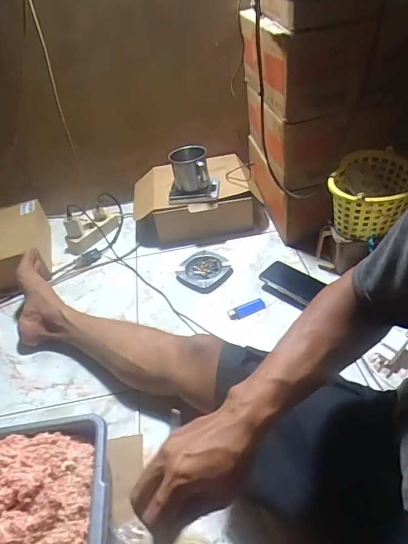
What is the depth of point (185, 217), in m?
1.062
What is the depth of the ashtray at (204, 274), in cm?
94.8
